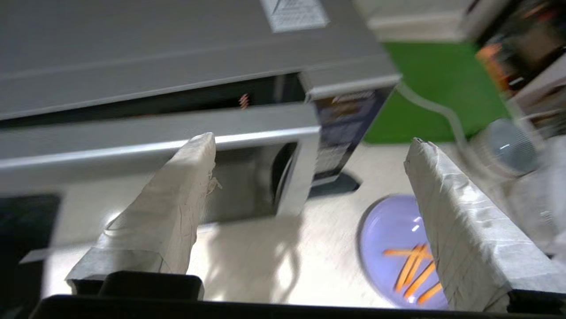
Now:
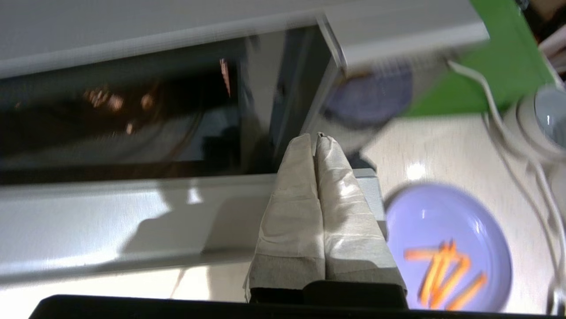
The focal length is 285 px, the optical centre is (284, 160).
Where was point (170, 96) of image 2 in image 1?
hidden
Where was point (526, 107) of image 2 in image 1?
[483, 136]
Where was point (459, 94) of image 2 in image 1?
[431, 126]
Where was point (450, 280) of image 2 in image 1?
[421, 274]
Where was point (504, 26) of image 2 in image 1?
[471, 73]
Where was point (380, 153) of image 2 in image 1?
[365, 170]
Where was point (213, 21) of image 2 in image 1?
[243, 72]
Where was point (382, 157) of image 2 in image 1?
[367, 174]
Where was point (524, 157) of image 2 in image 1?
[487, 177]
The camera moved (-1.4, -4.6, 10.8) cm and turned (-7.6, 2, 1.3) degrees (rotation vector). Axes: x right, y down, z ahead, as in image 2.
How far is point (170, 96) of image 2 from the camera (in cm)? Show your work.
In image 1: hidden, so can't triangulate
Depth ≈ 37.0 cm
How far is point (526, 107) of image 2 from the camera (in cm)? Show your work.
In image 1: (483, 136)
Lens distortion: small
Corrected for the turn = (483, 136) rotated by (7.6, -2, -1.3) degrees = (471, 94)
Parallax in x = 471 − 526 = -55 px
Pixels from centre = 471 − 284 = 187 px
Depth = (focal length × move right − pixels from centre × move ahead) / parallax = (285 × (-1.4) − 187 × 10.8) / (-55) = (-399 − 2019.6) / (-55) = -2418.6 / (-55) = 44.0 cm
